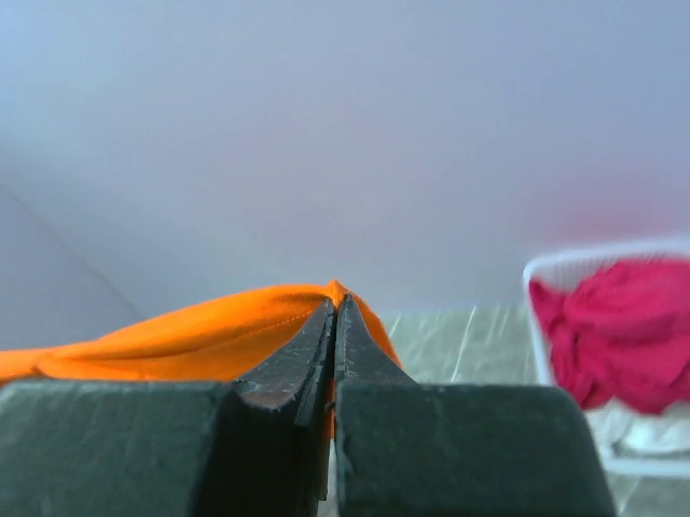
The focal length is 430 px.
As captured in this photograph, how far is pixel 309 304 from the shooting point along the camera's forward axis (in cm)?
15.2

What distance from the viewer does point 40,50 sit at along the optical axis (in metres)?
0.62

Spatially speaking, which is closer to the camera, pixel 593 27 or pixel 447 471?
pixel 447 471

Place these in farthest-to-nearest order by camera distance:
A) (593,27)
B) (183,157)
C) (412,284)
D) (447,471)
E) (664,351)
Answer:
(412,284) → (183,157) → (664,351) → (593,27) → (447,471)

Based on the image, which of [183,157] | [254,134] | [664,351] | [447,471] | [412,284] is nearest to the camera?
[447,471]

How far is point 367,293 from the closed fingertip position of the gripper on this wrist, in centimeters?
71.7

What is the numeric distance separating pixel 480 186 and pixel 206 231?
0.51 metres

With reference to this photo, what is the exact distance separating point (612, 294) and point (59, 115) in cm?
90.2

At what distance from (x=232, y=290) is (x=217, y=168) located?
31.6cm

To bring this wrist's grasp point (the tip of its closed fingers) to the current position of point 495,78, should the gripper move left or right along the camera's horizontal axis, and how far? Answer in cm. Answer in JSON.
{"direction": "right", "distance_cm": 18.7}

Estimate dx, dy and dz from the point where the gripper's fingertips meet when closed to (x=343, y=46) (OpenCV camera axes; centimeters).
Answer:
(-0.8, -29.1, 39.7)

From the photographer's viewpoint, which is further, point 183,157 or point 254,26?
point 183,157

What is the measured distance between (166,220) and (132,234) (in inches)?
4.21

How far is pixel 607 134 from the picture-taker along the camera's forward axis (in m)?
0.56

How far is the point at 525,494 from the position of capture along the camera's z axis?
1.14 inches

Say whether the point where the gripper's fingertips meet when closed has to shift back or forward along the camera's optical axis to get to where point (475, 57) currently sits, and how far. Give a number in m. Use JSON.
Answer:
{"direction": "forward", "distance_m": 0.379}

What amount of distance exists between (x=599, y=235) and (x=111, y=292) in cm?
105.2

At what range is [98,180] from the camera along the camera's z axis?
78.4cm

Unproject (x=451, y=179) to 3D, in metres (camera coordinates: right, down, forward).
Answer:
(0.150, -0.119, 0.653)

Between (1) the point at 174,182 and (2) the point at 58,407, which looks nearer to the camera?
(2) the point at 58,407

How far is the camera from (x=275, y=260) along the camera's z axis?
0.84 meters

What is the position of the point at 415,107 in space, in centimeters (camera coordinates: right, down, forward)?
(8.6, -20.7, 58.5)

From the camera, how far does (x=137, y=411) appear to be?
0.03 metres

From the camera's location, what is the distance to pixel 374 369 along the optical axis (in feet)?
0.28

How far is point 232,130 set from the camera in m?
0.66

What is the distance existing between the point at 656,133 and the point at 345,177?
0.43m

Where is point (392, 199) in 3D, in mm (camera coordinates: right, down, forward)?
(65, -94, 697)
